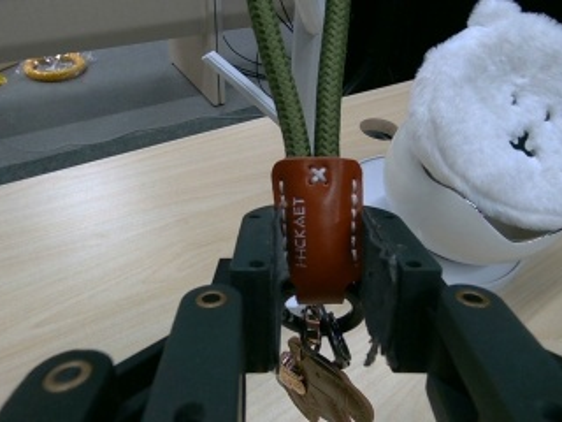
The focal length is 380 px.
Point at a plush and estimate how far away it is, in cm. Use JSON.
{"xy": [513, 130], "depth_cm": 23.5}
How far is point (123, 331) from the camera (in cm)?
24.7
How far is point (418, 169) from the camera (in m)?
0.248
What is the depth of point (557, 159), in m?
0.237
